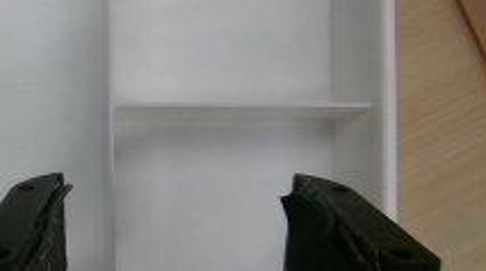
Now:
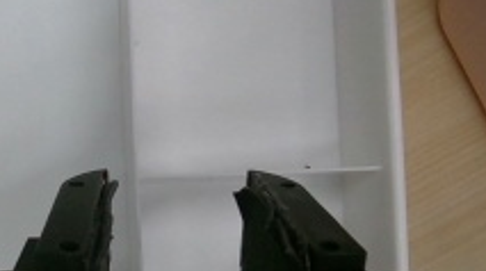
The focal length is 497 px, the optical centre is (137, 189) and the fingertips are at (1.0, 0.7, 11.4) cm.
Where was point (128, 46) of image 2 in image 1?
out of view
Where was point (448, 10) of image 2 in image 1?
out of view
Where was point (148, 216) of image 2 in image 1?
[125, 155]
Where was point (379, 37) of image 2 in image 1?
out of view
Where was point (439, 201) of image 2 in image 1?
[433, 152]
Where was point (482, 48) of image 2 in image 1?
out of view
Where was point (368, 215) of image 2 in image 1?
[357, 160]
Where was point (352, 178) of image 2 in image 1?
[342, 121]
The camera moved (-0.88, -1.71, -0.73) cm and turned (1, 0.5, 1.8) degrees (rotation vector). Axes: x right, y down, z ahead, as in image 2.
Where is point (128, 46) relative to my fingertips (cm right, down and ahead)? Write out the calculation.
In image 1: out of view, so can't triangulate
Depth: about 15.4 cm
Right of the camera = (x - centre x) * depth / focal length = (128 - 137) * 15.4 / 497 = -0.3 cm
Down from the camera = (y - centre y) * depth / focal length = (46 - 189) * 15.4 / 497 = -4.4 cm
Offset = (right, down, depth) - fingertips = (-0.3, -4.4, 15.4) - (1.0, 0.7, 11.4) = (-1.3, -5.1, 4.0) cm
Between the fingers? no
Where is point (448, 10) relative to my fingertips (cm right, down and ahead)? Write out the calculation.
In image 1: out of view, so can't triangulate
Depth: about 16.8 cm
Right of the camera = (x - centre x) * depth / focal length = (448 - 137) * 16.8 / 497 = 10.5 cm
Down from the camera = (y - centre y) * depth / focal length = (10 - 189) * 16.8 / 497 = -6.1 cm
Offset = (right, down, depth) - fingertips = (10.5, -6.1, 16.8) - (1.0, 0.7, 11.4) = (9.5, -6.8, 5.4) cm
Between the fingers? no
